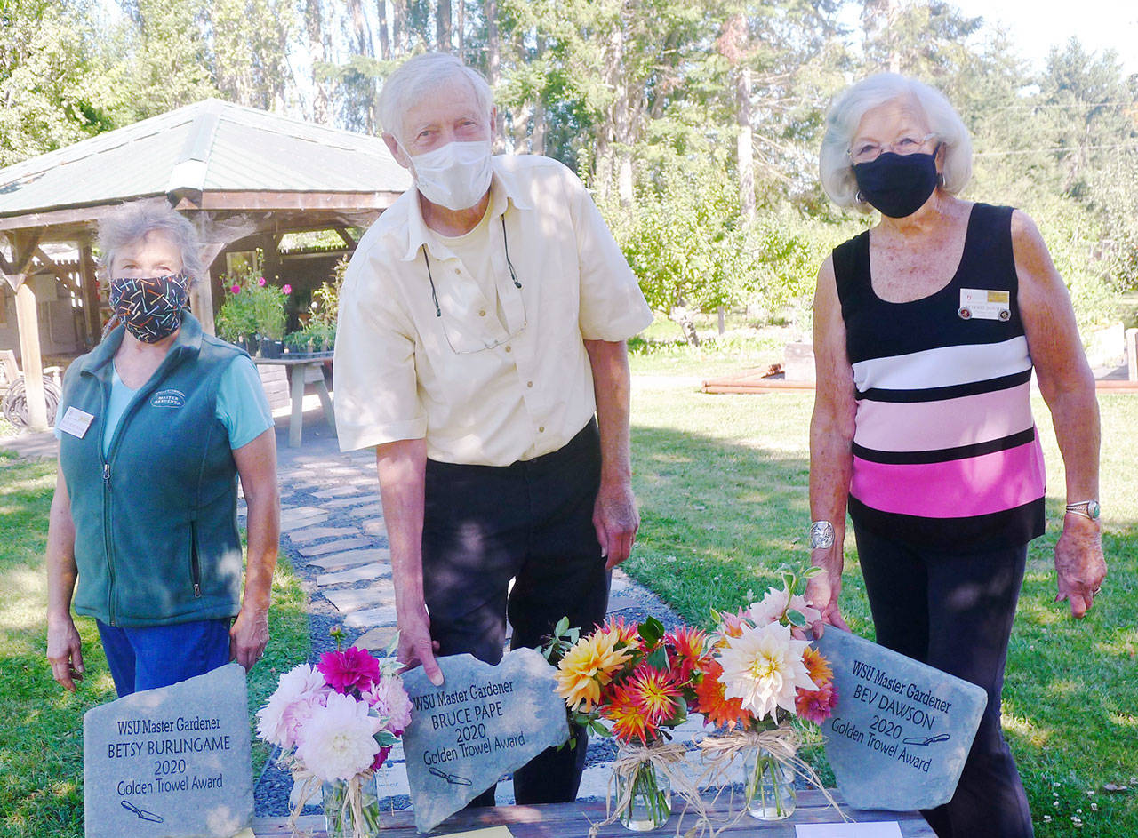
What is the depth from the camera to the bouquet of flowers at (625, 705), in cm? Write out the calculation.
Edges: (625, 620), (625, 827)
Real size across the view ≈ 35.8 cm
Apparent size = 827 − 620 = 207 px
Focal length ≈ 980 px
Depth = focal length × real size / apparent size = 980 × 35.8 / 207 = 169.5 cm
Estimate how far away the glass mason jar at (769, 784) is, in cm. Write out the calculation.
Edges: (762, 749), (762, 820)
Real size across the view ≈ 12.6 cm
Apparent size = 820 − 749 = 71 px
Depth = focal length × real size / apparent size = 980 × 12.6 / 71 = 173.9 cm
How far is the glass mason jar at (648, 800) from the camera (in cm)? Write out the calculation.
Edges: (652, 762), (629, 829)
Real size across the view ≈ 12.3 cm
Apparent size = √((652 − 629)² + (829 − 762)²) = 71 px
Depth = focal length × real size / apparent size = 980 × 12.3 / 71 = 169.8 cm
